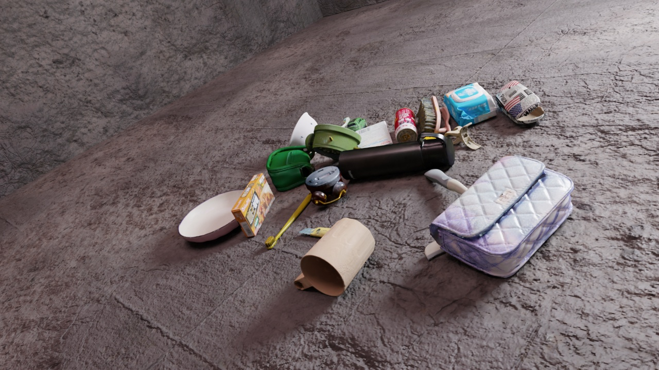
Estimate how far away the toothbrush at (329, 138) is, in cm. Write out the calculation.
Edge pixels: (305, 140), (354, 140)
Actual size across the view ≈ 13.8 cm
Apparent size = 354 − 305 = 49 px
Focal length ≈ 470 px
Distance = focal length × actual size ÷ apparent size = 470 × 13.8 ÷ 49 = 132.4 cm
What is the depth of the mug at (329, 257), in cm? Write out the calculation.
Edge pixels: (353, 218), (301, 289)
Actual size across the view ≈ 14.5 cm
Apparent size = √((353 − 301)² + (289 − 218)²) = 88 px
Distance = focal length × actual size ÷ apparent size = 470 × 14.5 ÷ 88 = 77.4 cm
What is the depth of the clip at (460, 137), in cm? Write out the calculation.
Edge pixels: (444, 135), (471, 124)
Actual size across the view ≈ 6.4 cm
Apparent size = √((471 − 444)² + (135 − 124)²) = 29 px
Distance = focal length × actual size ÷ apparent size = 470 × 6.4 ÷ 29 = 103.7 cm
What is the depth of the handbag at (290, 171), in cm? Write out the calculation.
Edge pixels: (266, 168), (314, 168)
Actual size across the view ≈ 12.1 cm
Apparent size = 314 − 266 = 48 px
Distance = focal length × actual size ÷ apparent size = 470 × 12.1 ÷ 48 = 118.5 cm
